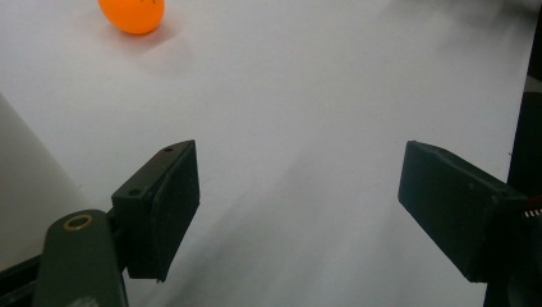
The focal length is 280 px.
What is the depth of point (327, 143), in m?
0.17
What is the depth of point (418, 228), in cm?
14.6
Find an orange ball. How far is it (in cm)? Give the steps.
Location: (132, 14)
Edge pixels: (108, 17), (161, 17)
Apparent size = 161 - 108 = 53 px
Actual size ≈ 3.2 cm
Depth = focal length × actual size / apparent size = 280 × 3.2 / 53 = 16.9 cm
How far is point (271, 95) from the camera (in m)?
0.18
